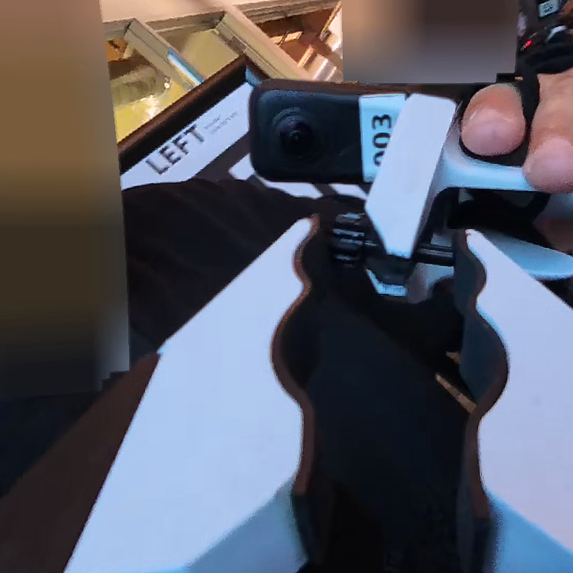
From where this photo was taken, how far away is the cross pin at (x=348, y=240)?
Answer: 0.136 metres
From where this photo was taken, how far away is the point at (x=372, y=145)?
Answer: 0.267 metres
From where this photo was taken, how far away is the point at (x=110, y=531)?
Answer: 0.072 metres
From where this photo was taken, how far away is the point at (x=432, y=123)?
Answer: 0.154 metres
